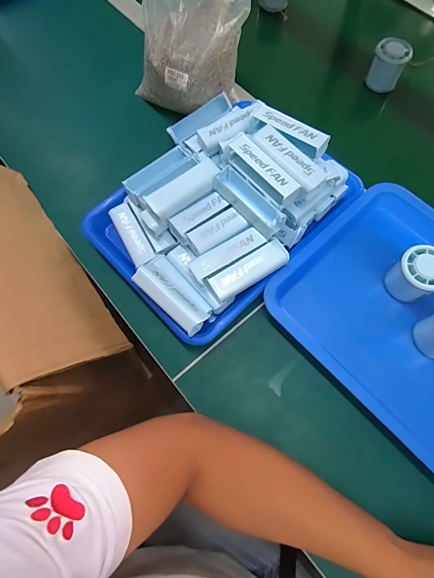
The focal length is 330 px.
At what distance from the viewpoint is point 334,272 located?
452 mm

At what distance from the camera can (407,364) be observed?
42.3cm

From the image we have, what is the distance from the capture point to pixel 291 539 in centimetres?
31.3

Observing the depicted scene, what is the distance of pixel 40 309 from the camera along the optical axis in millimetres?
376

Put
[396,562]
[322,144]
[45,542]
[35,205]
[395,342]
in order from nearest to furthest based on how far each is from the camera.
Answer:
[45,542]
[396,562]
[322,144]
[395,342]
[35,205]

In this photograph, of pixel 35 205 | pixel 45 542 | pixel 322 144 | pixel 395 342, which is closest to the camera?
pixel 45 542

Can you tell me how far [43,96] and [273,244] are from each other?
55.1cm

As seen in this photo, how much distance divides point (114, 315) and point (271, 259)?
231 mm

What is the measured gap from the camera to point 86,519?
0.221m

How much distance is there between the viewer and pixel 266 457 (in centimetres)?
35.6

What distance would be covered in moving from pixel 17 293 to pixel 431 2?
925 millimetres

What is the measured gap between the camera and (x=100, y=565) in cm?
22.2

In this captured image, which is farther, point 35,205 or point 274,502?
point 35,205

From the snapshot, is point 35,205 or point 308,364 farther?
point 35,205

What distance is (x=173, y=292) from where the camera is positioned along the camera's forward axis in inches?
15.79

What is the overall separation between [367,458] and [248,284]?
0.242 meters

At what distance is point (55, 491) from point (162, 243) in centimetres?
29.5

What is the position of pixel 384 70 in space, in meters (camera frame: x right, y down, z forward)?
(0.278, -0.362, 0.532)

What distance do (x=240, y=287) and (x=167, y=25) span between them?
37.7cm

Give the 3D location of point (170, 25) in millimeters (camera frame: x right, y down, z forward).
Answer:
(-63, -362, 454)

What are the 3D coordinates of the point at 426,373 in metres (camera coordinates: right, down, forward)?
(0.267, 0.107, 0.411)

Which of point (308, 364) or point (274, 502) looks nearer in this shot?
point (274, 502)

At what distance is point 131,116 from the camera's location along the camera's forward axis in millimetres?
640
